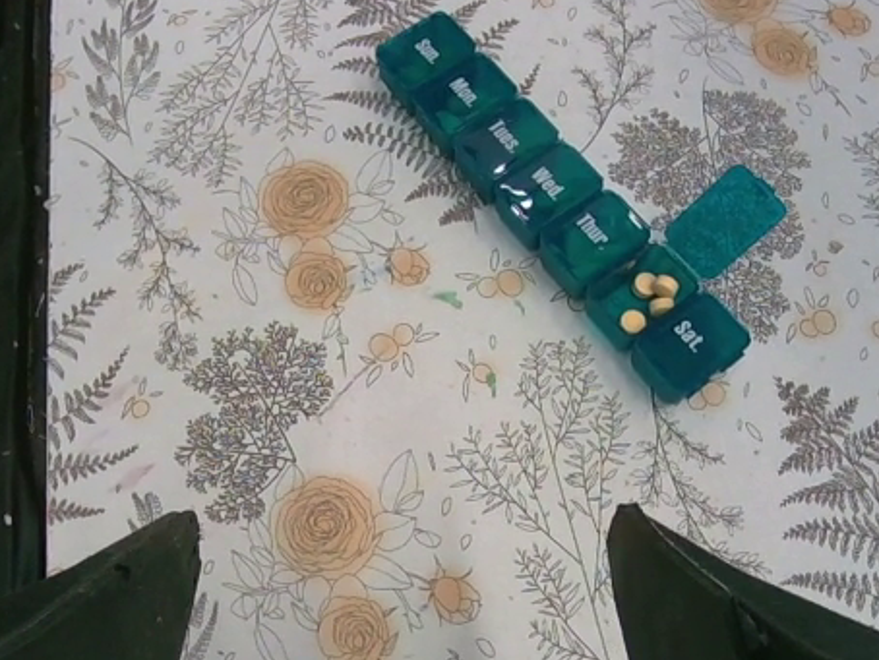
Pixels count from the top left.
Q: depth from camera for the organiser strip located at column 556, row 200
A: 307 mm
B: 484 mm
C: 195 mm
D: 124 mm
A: A
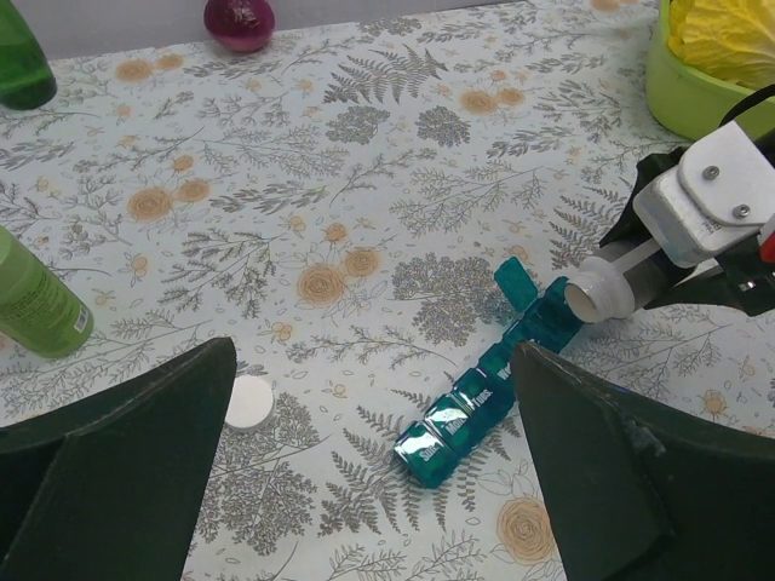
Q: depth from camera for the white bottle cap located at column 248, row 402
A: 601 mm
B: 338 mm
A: B
